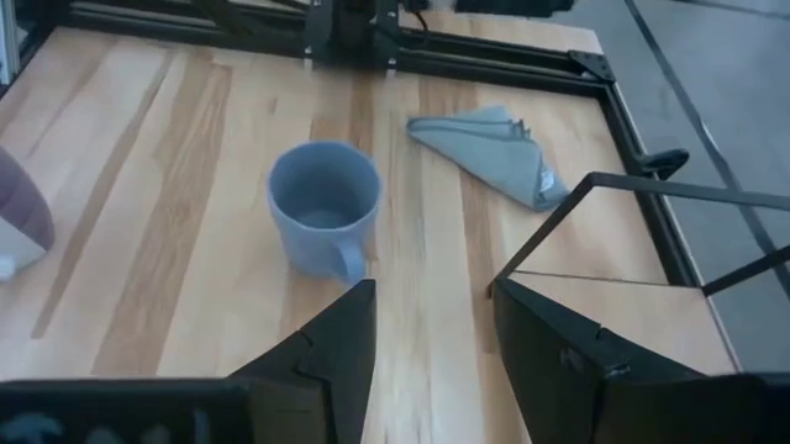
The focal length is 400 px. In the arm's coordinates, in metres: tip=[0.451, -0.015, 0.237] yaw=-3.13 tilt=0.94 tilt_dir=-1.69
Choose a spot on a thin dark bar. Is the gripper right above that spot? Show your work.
Thin dark bar: at (758, 269)
Where the gripper would land: (353, 416)
Offset right in the picture ≈ 0.319 m
Offset up in the picture ≈ 0.106 m
Picture right, in the arm's axes = (cos(yaw), sin(yaw)) = (cos(-3.13), sin(-3.13)) = (-1.000, -0.012)
Picture up, in the arm's axes = (-sin(yaw), cos(yaw)) = (0.012, -1.000)
Move = offset right × picture right + offset up × picture up = 0.319 × (-1.000, -0.012) + 0.106 × (0.012, -1.000) = (-0.318, -0.110) m
Target = tip + move = (0.451, -0.015) + (-0.318, -0.110) = (0.133, -0.125) m
Length of the move = √((-0.318)² + (-0.110)²) = 0.336 m
Lined up (within 0.02 m)? 0.336 ≥ 0.02, so no
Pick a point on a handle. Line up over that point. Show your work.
Handle: at (352, 267)
Where the gripper would land: (353, 416)
Offset right in the picture ≈ -0.014 m
Offset up in the picture ≈ 0.096 m
Picture right, in the arm's axes = (cos(yaw), sin(yaw)) = (cos(-3.13), sin(-3.13)) = (-1.000, -0.012)
Picture up, in the arm's axes = (-sin(yaw), cos(yaw)) = (0.012, -1.000)
Move = offset right × picture right + offset up × picture up = -0.014 × (-1.000, -0.012) + 0.096 × (0.012, -1.000) = (0.015, -0.096) m
Target = tip + move = (0.451, -0.015) + (0.015, -0.096) = (0.466, -0.111) m
Length of the move = √(0.015² + (-0.096)²) = 0.097 m
Lined up before the move (within 0.02 m)? 0.097 ≥ 0.02, so no
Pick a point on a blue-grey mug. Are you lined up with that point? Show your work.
Blue-grey mug: at (325, 180)
Where the gripper would land: (353, 416)
Offset right in the picture ≈ -0.043 m
Offset up in the picture ≈ 0.183 m
Picture right, in the arm's axes = (cos(yaw), sin(yaw)) = (cos(-3.13), sin(-3.13)) = (-1.000, -0.012)
Picture up, in the arm's axes = (-sin(yaw), cos(yaw)) = (0.012, -1.000)
Move = offset right × picture right + offset up × picture up = -0.043 × (-1.000, -0.012) + 0.183 × (0.012, -1.000) = (0.045, -0.182) m
Target = tip + move = (0.451, -0.015) + (0.045, -0.182) = (0.496, -0.197) m
Length of the move = √(0.045² + (-0.182)²) = 0.187 m
Lined up (within 0.02 m)? 0.187 ≥ 0.02, so no
